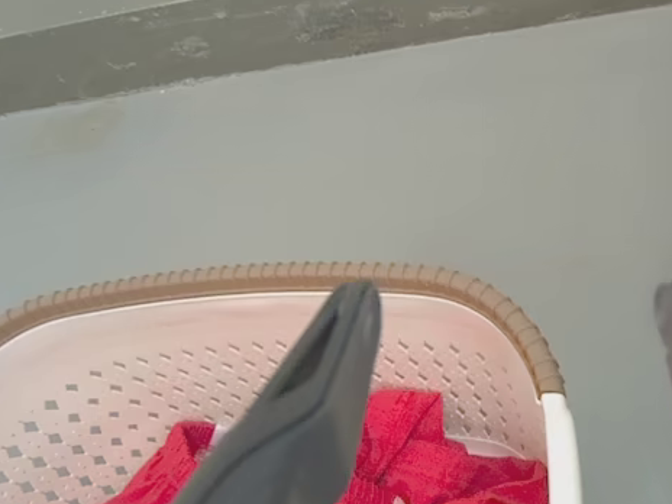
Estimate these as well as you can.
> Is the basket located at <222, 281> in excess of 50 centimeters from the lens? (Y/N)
N
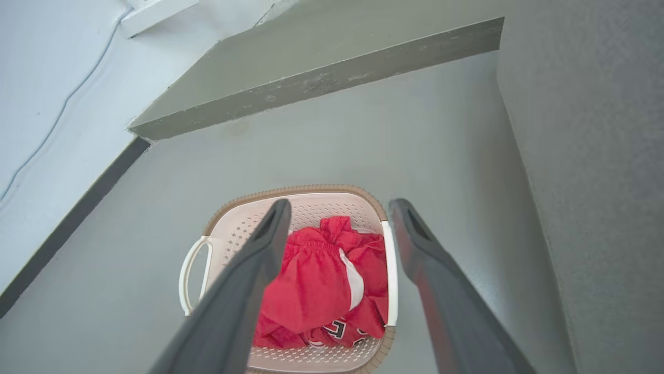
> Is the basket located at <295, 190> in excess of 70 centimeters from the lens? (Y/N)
N
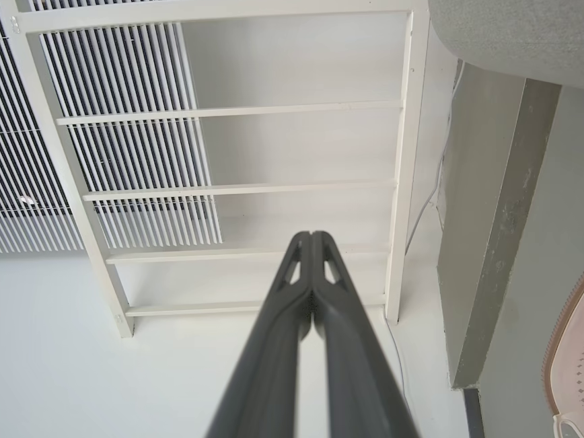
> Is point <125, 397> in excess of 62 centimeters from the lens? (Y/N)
Y
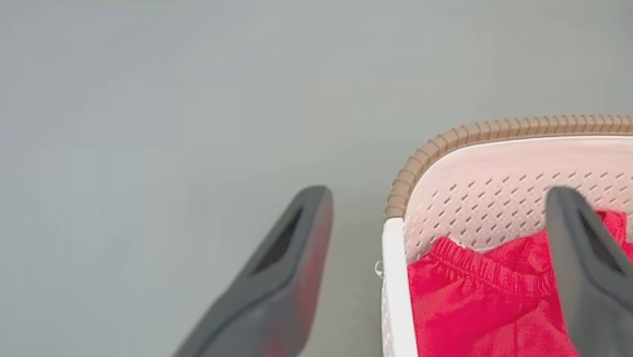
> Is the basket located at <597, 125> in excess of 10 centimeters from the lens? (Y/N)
Y
